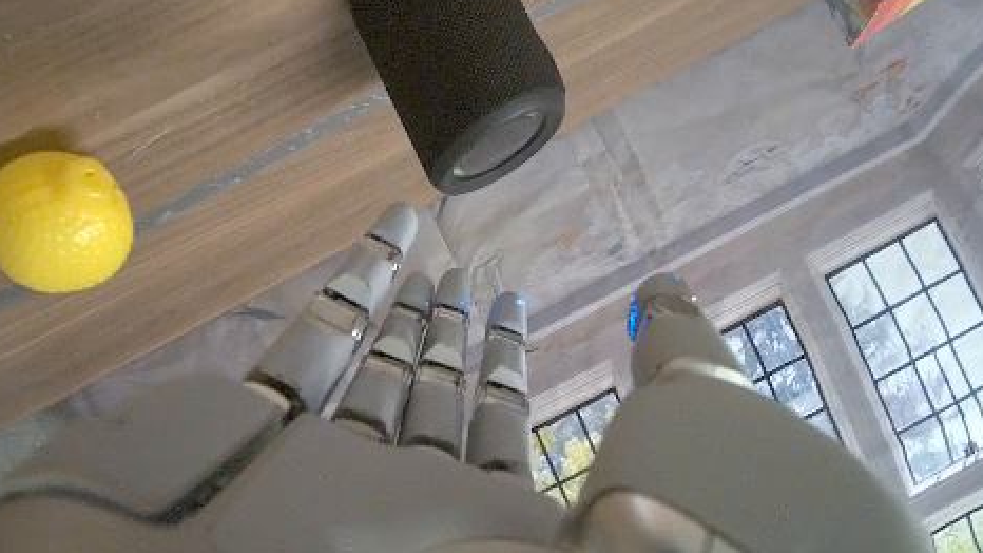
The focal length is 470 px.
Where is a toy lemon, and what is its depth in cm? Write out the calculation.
Location: (58, 220)
Opposite edges: (55, 148), (55, 292)
Apparent span = 292 − 148 = 144 px
True span ≈ 6.5 cm
Depth = focal length × true span / apparent span = 470 × 6.5 / 144 = 21.2 cm
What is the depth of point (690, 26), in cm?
48.8
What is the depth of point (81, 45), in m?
0.191
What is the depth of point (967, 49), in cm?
63.5
